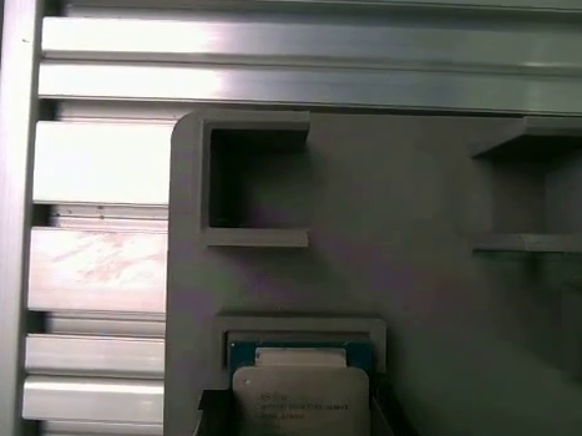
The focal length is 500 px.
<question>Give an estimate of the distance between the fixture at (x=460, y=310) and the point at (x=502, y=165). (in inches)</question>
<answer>2.1 in</answer>
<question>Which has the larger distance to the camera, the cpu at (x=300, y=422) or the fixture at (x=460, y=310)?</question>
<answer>the fixture</answer>
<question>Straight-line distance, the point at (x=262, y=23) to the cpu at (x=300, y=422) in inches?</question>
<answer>5.6 in</answer>
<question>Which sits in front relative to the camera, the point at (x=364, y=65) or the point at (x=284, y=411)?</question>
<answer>the point at (x=284, y=411)</answer>
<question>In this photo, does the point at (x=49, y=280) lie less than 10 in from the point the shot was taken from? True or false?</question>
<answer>true</answer>
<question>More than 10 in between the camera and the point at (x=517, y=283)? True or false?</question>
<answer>false</answer>
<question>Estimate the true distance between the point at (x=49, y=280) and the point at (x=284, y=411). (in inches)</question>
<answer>3.9 in</answer>
